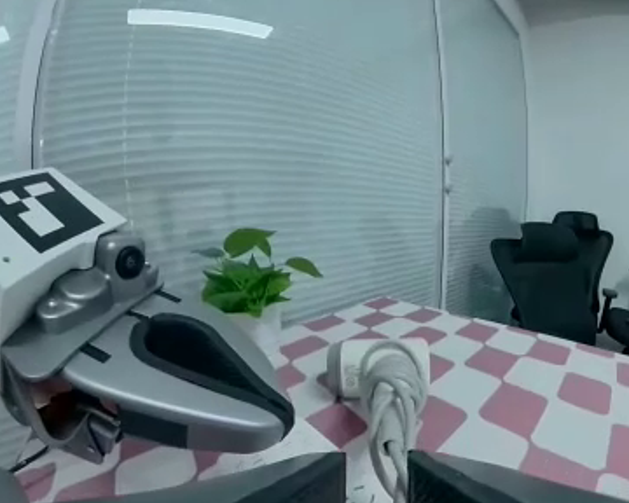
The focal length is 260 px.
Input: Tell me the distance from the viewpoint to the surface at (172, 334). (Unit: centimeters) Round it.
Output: 13 cm
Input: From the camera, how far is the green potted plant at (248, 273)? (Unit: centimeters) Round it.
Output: 39 cm
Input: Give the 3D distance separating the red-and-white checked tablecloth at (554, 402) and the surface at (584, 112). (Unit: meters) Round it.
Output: 2.22 m
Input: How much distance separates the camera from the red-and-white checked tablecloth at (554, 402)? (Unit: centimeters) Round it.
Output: 17 cm
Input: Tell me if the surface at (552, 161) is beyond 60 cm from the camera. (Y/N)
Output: Y
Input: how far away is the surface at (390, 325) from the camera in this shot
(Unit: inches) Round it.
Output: 18 in
